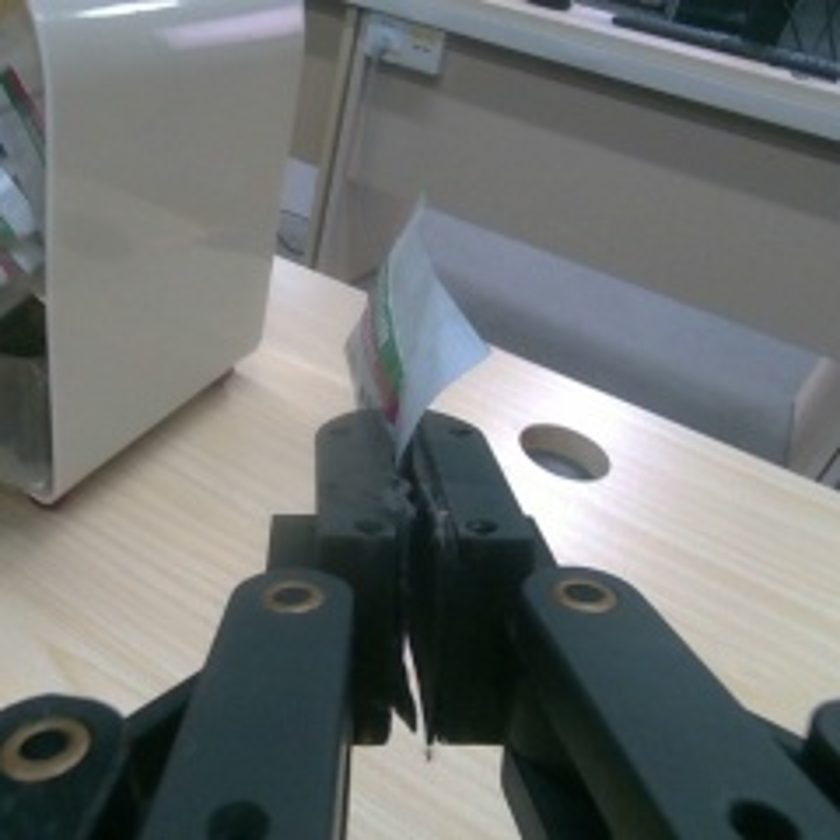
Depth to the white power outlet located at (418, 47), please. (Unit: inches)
Around 57.6 in.
